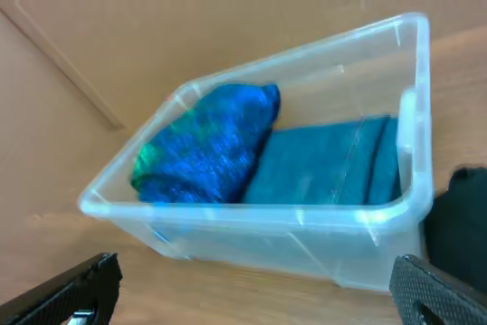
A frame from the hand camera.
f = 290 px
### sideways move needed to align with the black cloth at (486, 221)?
right by 17.3 cm

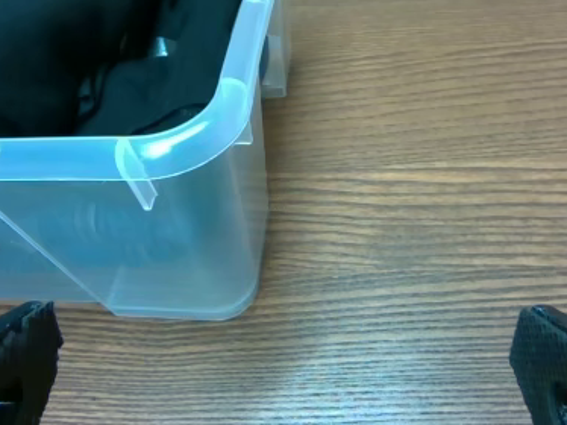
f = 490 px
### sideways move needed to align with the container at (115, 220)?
left by 6.1 cm

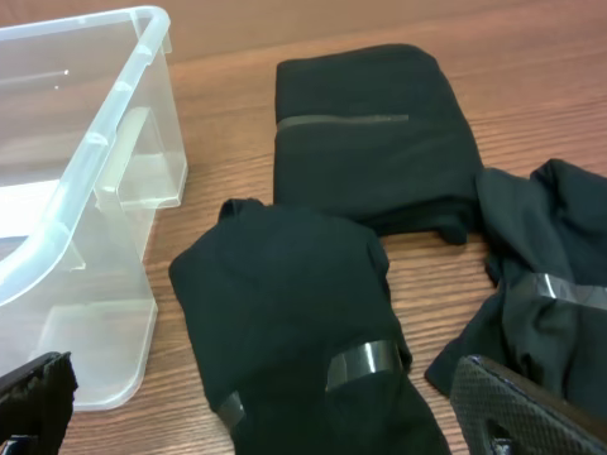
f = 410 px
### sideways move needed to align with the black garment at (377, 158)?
right by 8.0 cm

